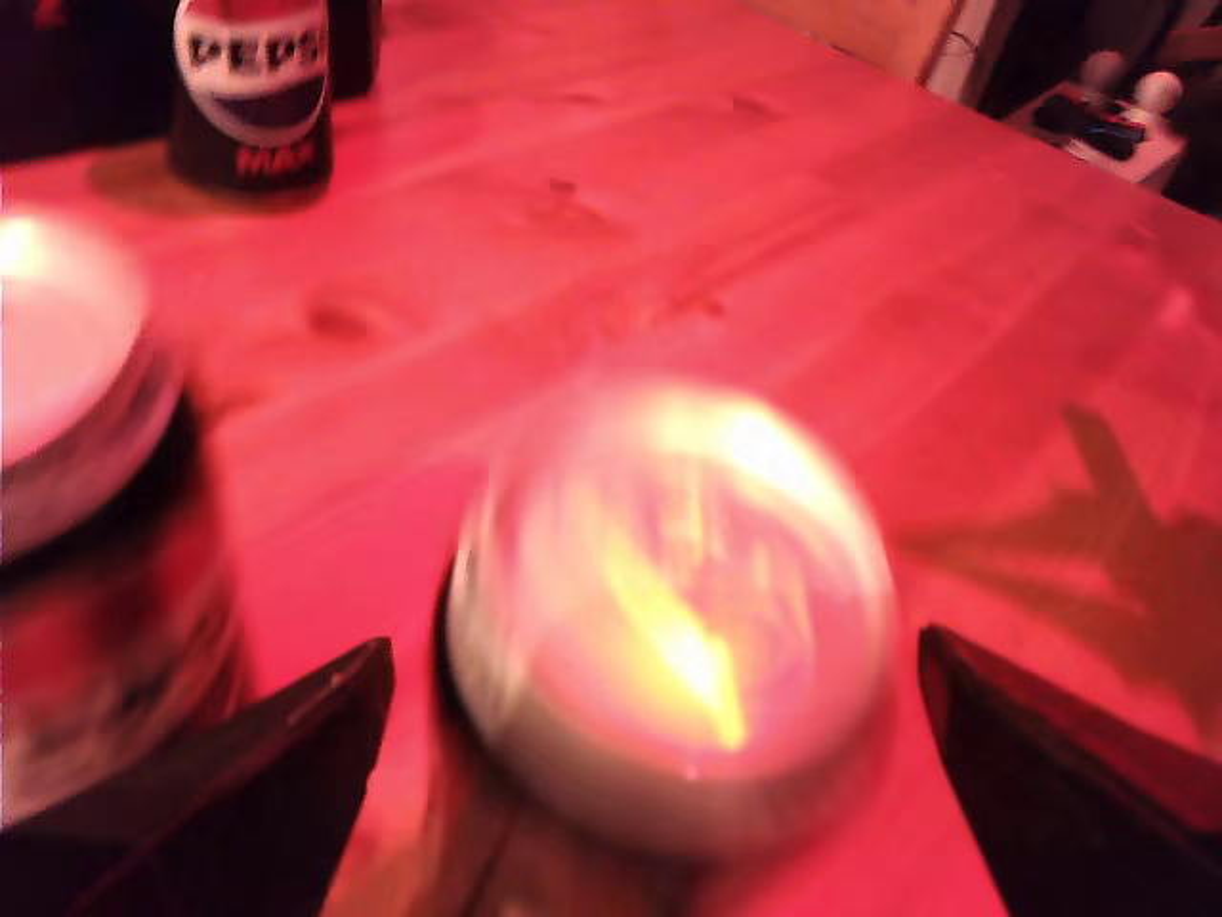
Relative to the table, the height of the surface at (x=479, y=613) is 11.2 cm.
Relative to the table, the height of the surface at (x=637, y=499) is 11.7 cm.
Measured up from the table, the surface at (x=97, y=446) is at 11.0 cm.
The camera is 19.5 cm above the table.
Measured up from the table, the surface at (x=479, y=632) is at 11.1 cm.
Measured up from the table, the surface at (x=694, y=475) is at 11.7 cm.
